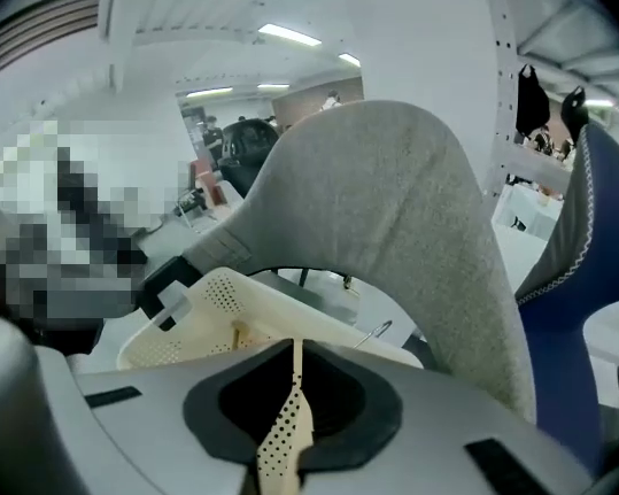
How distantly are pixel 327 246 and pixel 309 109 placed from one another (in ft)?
18.29

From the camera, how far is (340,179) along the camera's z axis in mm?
240

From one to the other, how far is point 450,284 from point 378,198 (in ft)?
0.44

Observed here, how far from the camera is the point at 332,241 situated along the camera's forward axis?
29.0 centimetres

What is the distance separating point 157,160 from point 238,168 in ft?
9.99

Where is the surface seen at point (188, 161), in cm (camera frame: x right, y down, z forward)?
(-230.3, -170.1, 275.9)

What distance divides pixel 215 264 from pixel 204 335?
143mm

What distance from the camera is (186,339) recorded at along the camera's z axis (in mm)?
252

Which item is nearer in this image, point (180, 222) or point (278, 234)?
point (278, 234)

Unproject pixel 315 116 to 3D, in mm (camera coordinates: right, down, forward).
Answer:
(10, -196, 228)

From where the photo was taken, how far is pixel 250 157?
2.136 ft

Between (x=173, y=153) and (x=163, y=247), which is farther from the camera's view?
(x=173, y=153)

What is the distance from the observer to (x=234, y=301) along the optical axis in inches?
12.04

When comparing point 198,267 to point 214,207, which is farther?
point 214,207

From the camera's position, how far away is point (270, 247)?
32.4 centimetres

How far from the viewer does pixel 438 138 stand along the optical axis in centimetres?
13.8

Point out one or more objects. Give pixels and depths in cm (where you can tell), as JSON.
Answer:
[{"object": "basket", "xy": [223, 294], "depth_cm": 30.2}, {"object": "metal hook", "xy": [374, 333]}]

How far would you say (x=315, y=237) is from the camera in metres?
0.30
